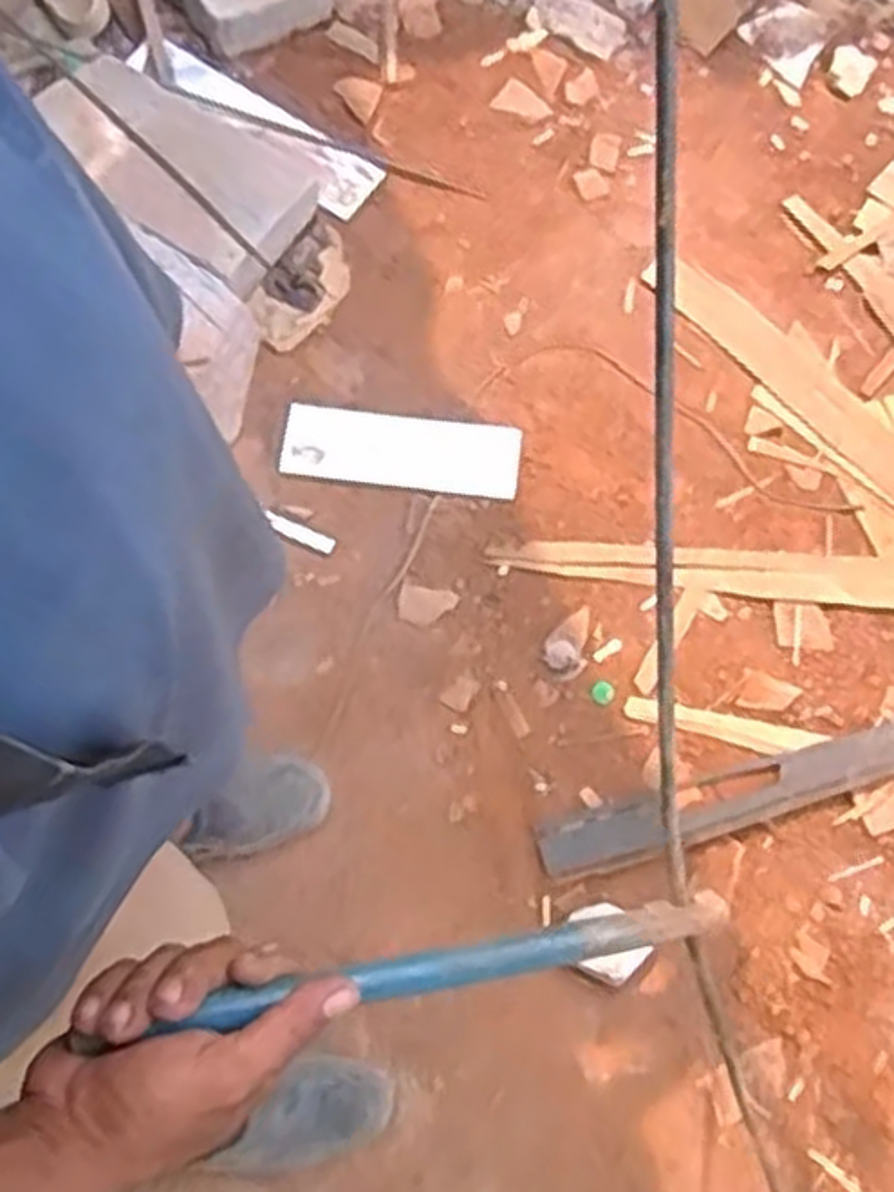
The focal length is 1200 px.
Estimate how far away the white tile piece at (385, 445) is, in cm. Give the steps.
Edge pixels: (281, 438), (519, 465)
Real size ≈ 29.8 cm
Size in pixels = √((519 - 281)² + (465 - 438)²) = 240 px
Distance = focal length × real size / size in pixels = 1200 × 29.8 / 240 = 149.0 cm
